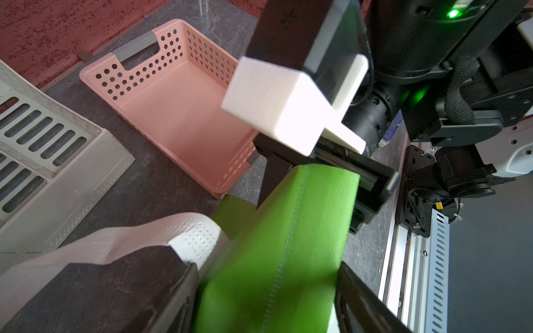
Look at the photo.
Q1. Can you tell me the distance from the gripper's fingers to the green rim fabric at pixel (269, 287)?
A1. approx. 1.5 cm

